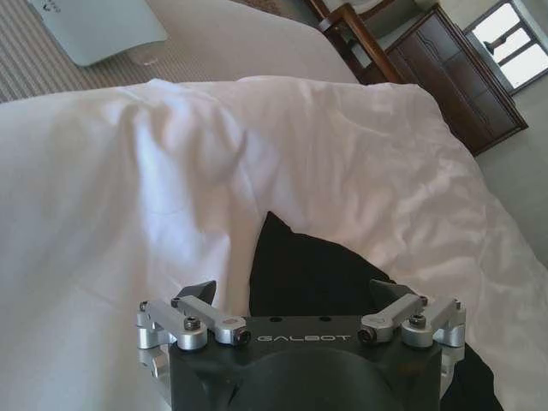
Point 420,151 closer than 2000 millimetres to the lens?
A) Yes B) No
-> A
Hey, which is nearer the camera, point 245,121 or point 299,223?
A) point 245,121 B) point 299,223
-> A
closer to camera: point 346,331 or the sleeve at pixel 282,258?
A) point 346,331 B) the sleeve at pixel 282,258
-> A
